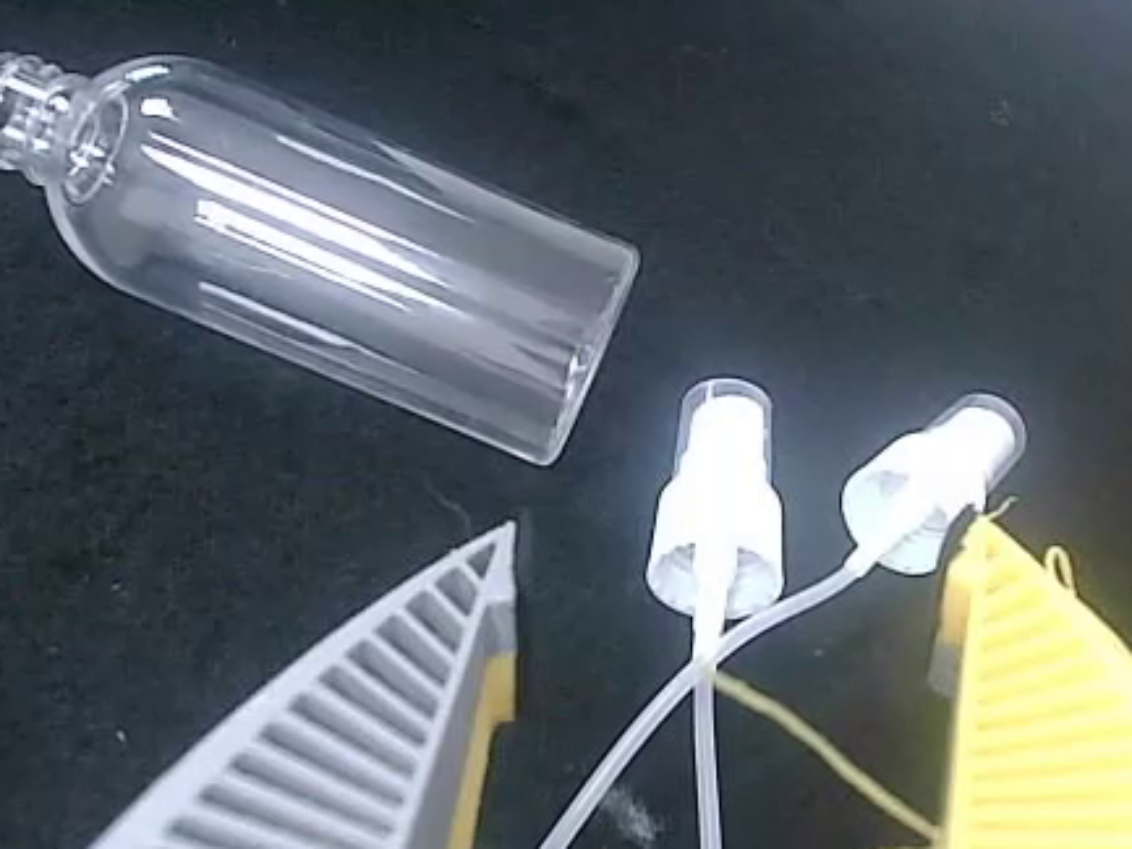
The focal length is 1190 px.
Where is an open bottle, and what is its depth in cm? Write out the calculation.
Position in the image: (330, 254)
Endpoints: (235, 337), (328, 118)
Size in pixels = sqrt((328 - 235)^2 + (337 - 118)^2) = 238 px
Actual size: about 4.4 cm
Depth = focal length * actual size / size in pixels = 1190 * 4.4 / 238 = 22.0 cm
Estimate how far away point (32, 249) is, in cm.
22.3
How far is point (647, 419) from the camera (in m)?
0.244
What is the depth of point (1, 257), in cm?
22.0
